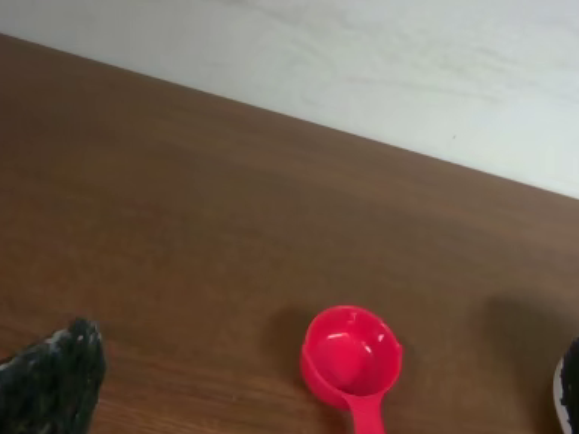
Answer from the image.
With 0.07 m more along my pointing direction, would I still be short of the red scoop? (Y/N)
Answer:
Y
